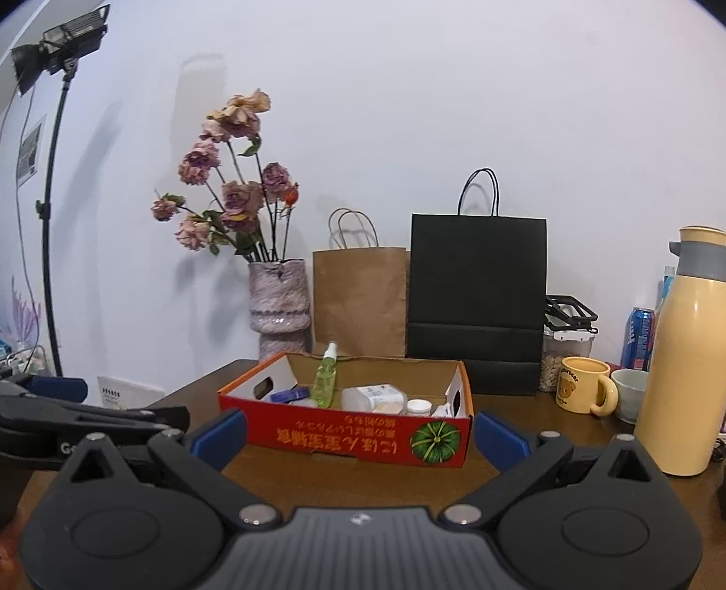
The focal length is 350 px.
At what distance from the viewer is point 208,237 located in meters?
0.664

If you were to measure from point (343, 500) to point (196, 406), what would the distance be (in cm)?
35.2

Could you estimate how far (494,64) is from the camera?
0.639 meters

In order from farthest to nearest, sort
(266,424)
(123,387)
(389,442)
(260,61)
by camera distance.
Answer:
(123,387) → (260,61) → (266,424) → (389,442)

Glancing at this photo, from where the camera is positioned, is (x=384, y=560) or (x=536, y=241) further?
(x=536, y=241)

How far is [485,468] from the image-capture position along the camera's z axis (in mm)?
366

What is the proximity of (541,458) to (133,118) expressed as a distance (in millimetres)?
1360

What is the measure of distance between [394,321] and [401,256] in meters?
0.131

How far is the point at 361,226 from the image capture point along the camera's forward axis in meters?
0.759

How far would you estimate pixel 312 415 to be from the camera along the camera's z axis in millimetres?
397

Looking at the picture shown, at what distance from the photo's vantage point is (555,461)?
67mm

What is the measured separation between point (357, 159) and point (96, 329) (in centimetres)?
111.6

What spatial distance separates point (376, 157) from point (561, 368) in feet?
1.874

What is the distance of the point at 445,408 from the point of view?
0.493m

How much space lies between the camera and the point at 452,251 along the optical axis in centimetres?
61.4

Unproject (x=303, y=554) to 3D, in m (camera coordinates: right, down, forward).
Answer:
(-0.009, 0.039, 0.042)

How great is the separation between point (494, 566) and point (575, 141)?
832 millimetres

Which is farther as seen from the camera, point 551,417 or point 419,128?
point 419,128

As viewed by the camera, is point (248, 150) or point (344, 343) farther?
point (344, 343)

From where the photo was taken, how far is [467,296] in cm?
60.8

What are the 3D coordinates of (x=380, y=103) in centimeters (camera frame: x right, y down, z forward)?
(3.9, -44.2, 71.7)

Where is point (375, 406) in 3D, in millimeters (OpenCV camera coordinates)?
(18, 158, 480)

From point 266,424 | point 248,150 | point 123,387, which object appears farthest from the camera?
point 123,387
